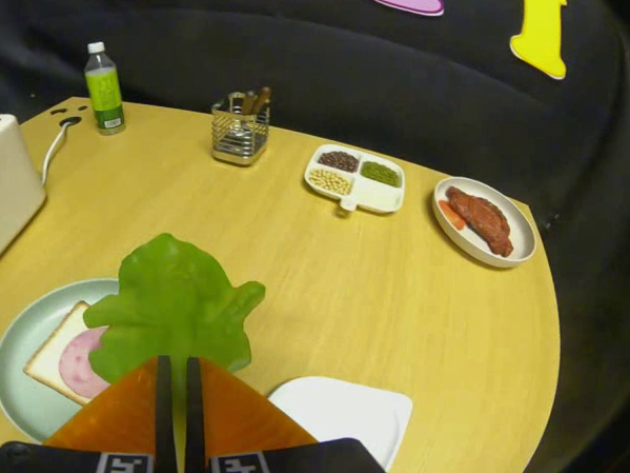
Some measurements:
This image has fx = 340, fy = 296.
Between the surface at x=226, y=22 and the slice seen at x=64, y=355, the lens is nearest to the slice seen at x=64, y=355.
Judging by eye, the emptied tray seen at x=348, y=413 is 27.9 centimeters from the camera.
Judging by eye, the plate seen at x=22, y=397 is 18.6 centimeters from the camera.
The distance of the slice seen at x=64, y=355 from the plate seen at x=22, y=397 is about 6.8 centimeters.
